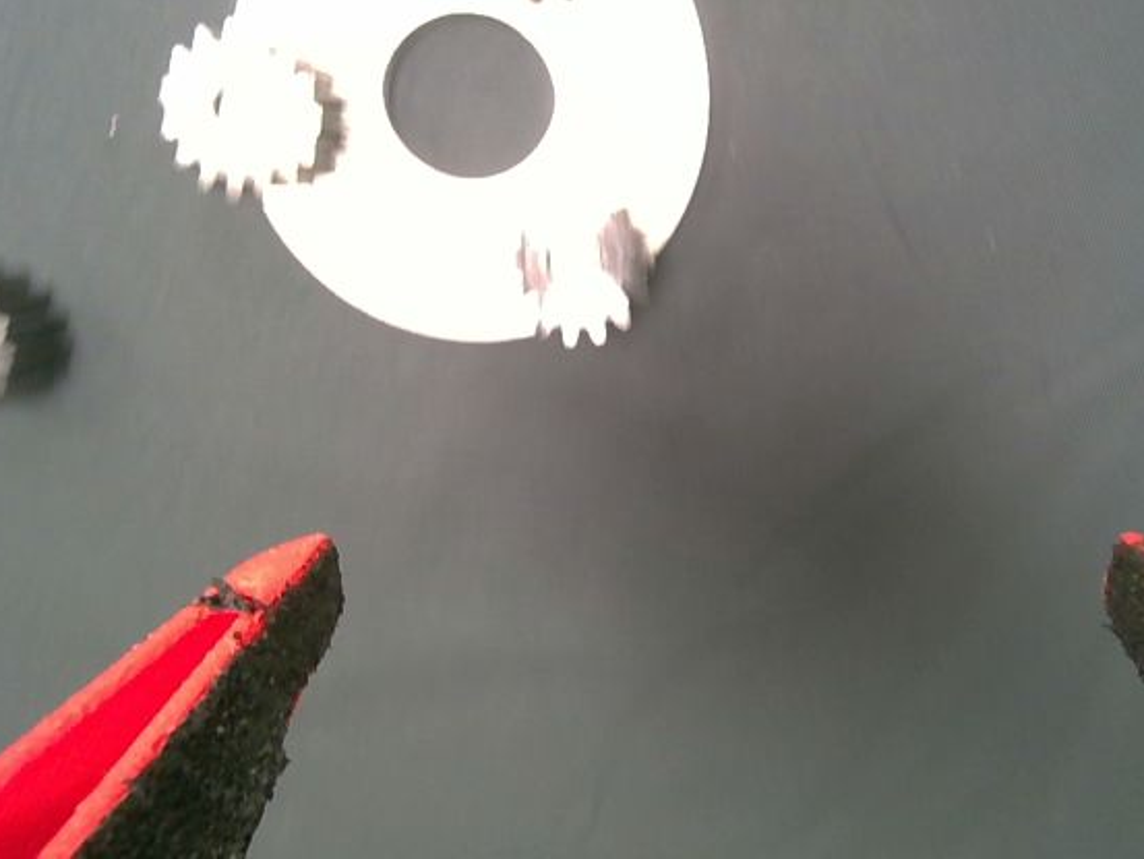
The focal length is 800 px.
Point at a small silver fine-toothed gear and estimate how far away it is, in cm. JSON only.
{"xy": [251, 114], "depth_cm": 21.5}
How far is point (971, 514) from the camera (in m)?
0.263
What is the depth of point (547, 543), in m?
0.261
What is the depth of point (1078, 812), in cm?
28.7
